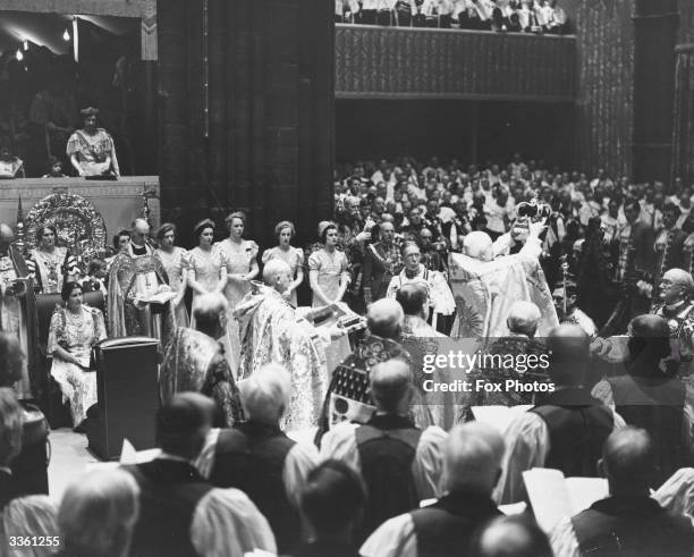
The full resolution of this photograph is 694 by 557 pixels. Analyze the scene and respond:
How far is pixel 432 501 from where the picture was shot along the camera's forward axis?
393 cm

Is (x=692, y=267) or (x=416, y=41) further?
(x=416, y=41)

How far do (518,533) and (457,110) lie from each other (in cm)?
2305

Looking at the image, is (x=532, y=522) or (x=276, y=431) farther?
(x=276, y=431)

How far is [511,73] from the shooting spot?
24250mm

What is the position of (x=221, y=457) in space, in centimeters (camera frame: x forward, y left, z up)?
(419, 47, -68)

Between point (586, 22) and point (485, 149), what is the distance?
3612 millimetres

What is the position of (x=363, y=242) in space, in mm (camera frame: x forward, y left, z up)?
(11344, -169, 372)

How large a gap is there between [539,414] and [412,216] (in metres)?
8.59

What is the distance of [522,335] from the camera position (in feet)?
20.9

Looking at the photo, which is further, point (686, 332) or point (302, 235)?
point (302, 235)

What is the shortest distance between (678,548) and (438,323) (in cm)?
699

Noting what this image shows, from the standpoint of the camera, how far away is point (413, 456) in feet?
14.2

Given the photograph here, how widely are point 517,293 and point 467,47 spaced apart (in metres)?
16.1

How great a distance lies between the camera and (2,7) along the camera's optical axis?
1395cm

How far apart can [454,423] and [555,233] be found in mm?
9381

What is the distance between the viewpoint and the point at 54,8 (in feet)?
46.8

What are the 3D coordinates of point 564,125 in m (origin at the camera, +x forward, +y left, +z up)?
(25.45, -4.99, 3.52)

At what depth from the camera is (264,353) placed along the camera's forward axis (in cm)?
711

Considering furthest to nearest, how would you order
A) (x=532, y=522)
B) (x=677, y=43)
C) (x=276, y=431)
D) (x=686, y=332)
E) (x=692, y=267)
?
1. (x=677, y=43)
2. (x=692, y=267)
3. (x=686, y=332)
4. (x=276, y=431)
5. (x=532, y=522)

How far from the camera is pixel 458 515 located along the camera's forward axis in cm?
346

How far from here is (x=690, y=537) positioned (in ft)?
11.7

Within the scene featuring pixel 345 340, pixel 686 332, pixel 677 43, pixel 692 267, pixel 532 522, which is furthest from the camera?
pixel 677 43
